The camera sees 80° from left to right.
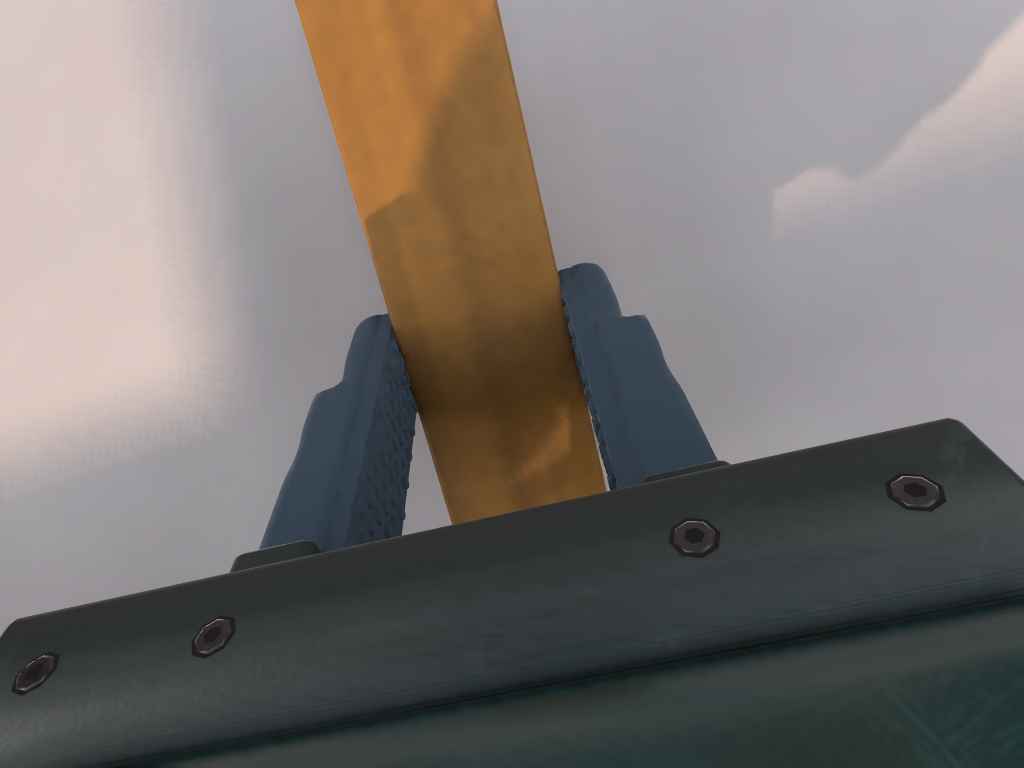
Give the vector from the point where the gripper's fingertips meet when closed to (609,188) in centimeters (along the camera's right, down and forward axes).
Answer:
(3.8, -4.8, 4.4)

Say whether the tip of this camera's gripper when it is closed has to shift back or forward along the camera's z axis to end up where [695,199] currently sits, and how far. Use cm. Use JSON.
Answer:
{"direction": "forward", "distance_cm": 4.5}

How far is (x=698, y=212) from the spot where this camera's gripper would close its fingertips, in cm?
9.1

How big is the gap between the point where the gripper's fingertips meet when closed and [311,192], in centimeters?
9.0

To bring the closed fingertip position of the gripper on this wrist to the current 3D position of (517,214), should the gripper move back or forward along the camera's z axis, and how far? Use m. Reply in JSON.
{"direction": "back", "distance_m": 0.019}

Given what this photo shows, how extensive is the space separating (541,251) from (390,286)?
1.37 inches

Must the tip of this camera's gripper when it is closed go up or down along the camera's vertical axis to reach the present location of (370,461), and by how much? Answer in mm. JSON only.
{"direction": "down", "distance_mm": 28}

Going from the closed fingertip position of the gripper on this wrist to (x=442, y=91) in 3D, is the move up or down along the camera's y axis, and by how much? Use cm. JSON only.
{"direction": "up", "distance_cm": 4.6}

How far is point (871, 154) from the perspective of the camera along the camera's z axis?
191mm

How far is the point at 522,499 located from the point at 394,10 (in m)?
0.111

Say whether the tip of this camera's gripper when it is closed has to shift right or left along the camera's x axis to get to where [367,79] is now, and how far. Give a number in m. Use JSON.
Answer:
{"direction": "left", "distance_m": 0.024}

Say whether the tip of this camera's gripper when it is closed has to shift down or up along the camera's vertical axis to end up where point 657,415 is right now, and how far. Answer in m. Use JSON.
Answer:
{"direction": "down", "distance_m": 0.020}

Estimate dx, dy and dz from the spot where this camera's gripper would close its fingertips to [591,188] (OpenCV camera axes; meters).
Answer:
(0.032, -0.048, 0.045)

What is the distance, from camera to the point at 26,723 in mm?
61

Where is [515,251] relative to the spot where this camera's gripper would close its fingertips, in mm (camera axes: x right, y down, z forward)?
(7, -15, -17)

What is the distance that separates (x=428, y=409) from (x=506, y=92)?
7.2 centimetres

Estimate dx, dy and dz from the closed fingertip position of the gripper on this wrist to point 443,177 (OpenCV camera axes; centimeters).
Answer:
(-0.8, -3.0, -2.1)

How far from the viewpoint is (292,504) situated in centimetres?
9.7

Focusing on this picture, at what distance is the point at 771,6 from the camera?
18.1 cm

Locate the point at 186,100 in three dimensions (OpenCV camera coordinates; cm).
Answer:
(-10.3, -9.0, 19.3)
